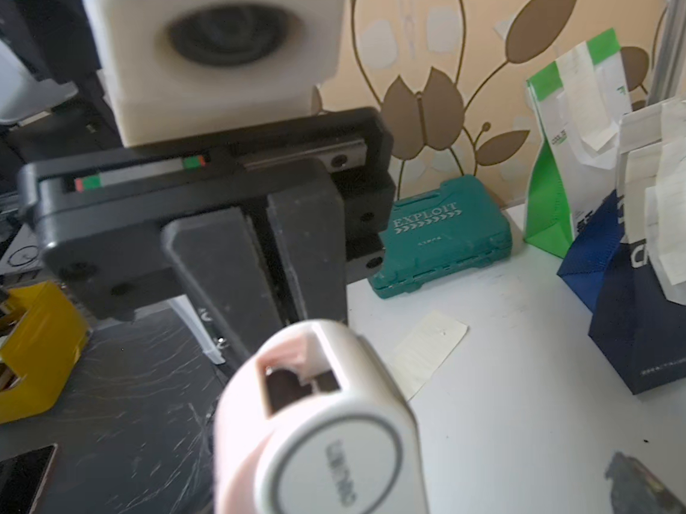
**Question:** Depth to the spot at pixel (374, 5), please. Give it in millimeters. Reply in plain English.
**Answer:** Seen from the camera, the spot at pixel (374, 5) lies at a depth of 574 mm.

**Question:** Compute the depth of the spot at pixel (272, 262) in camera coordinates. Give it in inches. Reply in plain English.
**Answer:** The depth of the spot at pixel (272, 262) is 5.1 in.

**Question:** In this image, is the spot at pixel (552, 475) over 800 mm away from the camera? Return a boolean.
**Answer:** false

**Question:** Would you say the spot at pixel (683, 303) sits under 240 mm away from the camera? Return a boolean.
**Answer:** false

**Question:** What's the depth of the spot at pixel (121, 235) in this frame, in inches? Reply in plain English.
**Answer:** The distance from the camera to the spot at pixel (121, 235) is 4.7 in.

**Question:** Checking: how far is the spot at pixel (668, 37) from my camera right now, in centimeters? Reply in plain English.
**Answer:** In camera coordinates, the spot at pixel (668, 37) has a depth of 61.0 cm.

